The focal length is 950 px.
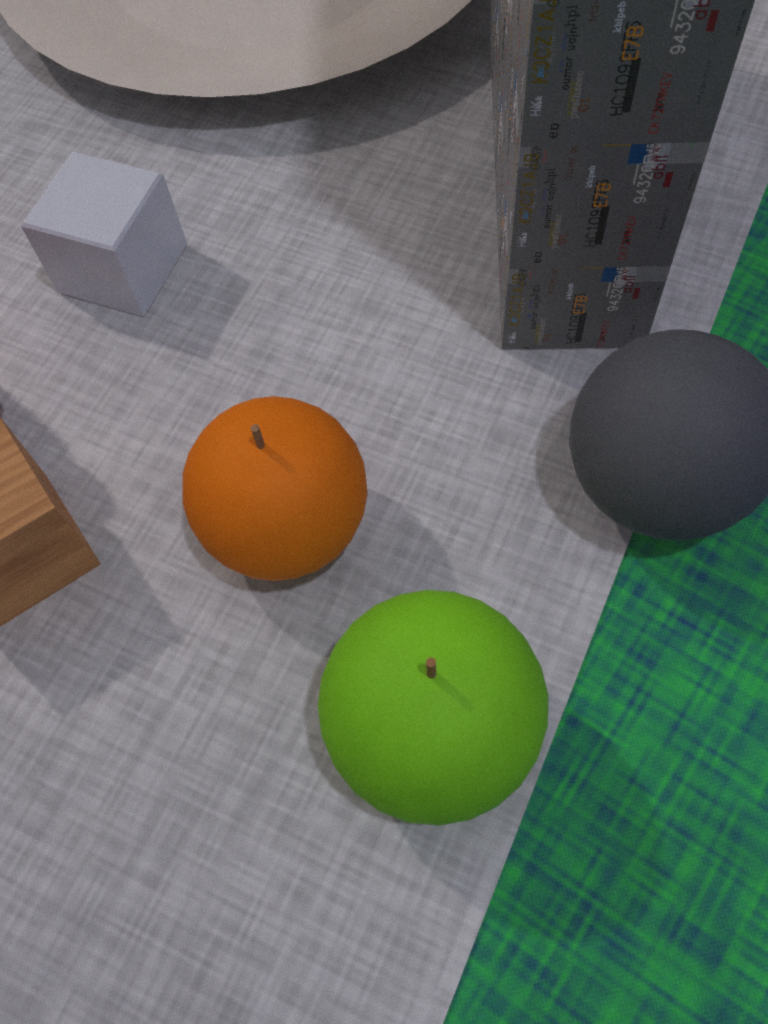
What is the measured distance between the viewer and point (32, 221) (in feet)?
1.149

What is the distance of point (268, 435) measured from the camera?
0.285m

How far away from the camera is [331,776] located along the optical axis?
0.962 feet

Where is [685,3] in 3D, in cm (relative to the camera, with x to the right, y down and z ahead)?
(7.4, -12.5, 23.2)

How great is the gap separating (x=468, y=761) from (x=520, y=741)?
0.016m

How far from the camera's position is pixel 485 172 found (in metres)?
0.402

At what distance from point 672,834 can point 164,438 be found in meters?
0.219

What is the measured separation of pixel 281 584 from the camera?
0.323 m

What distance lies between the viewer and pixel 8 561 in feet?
0.975

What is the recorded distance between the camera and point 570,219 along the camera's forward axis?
29.8cm

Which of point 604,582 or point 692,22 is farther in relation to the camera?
point 604,582

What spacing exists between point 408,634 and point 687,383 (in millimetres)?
108

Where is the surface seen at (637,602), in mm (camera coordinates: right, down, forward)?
(84, 30, 314)

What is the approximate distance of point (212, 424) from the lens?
0.974 feet

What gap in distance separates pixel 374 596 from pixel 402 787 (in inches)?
3.40

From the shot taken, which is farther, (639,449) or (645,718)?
(645,718)

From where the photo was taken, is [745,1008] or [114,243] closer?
[745,1008]

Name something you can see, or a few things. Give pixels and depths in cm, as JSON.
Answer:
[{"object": "ball", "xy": [674, 435], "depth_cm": 27.0}]
